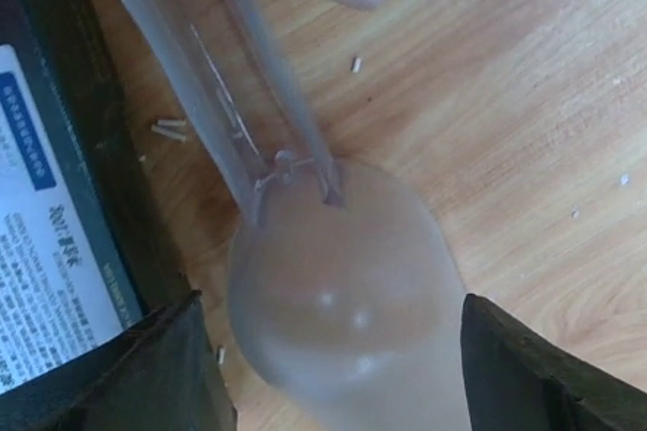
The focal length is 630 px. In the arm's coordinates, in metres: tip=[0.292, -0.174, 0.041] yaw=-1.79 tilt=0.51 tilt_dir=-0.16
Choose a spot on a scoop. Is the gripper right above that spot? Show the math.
Scoop: pixel (351, 295)
Spot straight below the gripper: (331, 285)
Error right in the picture ~ 0.005 m
Error up in the picture ~ -0.003 m
Picture right, in the arm's axes = (cos(yaw), sin(yaw)) = (cos(-1.79), sin(-1.79)) = (-0.217, -0.976)
Picture up, in the arm's axes = (-sin(yaw), cos(yaw)) = (0.976, -0.217)
Move = error right * picture right + error up * picture up = 0.005 * (-0.217, -0.976) + (-0.003) * (0.976, -0.217) = (-0.004, -0.004) m
New position = tip + move = (0.292, -0.174) + (-0.004, -0.004) = (0.288, -0.178) m
Distance to move = sqrt((-0.004)**2 + (-0.004)**2) = 0.006 m
Lined up (within 0.02 m)? 0.006 < 0.02, so yes
